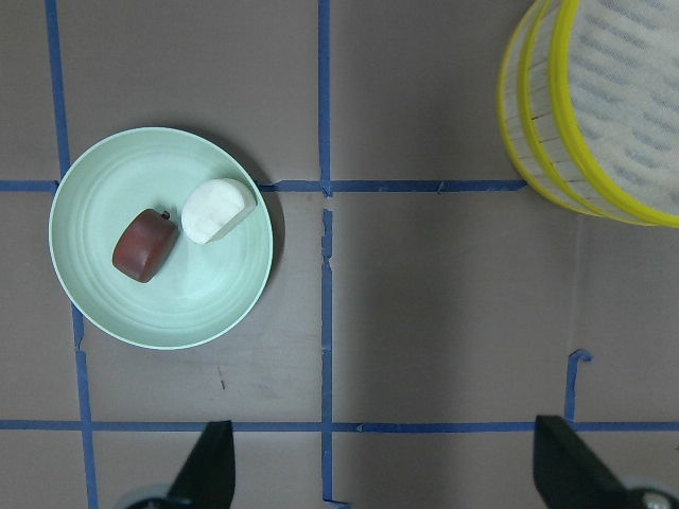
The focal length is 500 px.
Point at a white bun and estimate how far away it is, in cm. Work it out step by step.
Position in the image: (218, 211)
Endpoints: (184, 233), (242, 183)
Size in pixels = √((242 − 184)² + (233 − 183)²) = 77 px
Physical size ≈ 6.5 cm
Distance from the camera = focal length × physical size / size in pixels = 500 × 6.5 / 77 = 42.2 cm
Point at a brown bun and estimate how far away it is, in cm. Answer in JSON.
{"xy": [145, 245], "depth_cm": 42.2}
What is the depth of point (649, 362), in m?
0.483
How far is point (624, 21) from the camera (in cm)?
33.3
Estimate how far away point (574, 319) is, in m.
0.476
